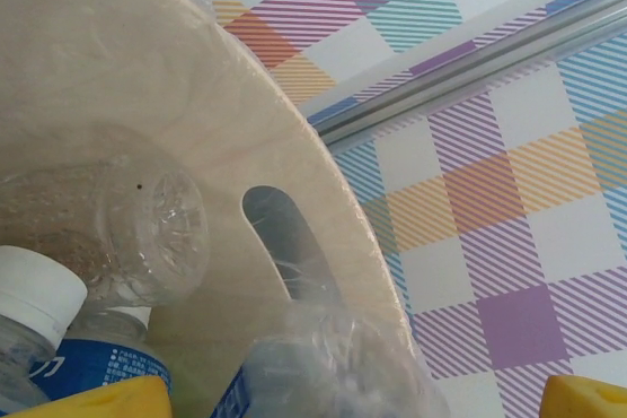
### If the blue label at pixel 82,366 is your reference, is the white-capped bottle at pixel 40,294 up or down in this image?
Up

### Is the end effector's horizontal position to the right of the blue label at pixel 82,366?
Yes

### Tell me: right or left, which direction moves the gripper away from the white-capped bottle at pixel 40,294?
Right

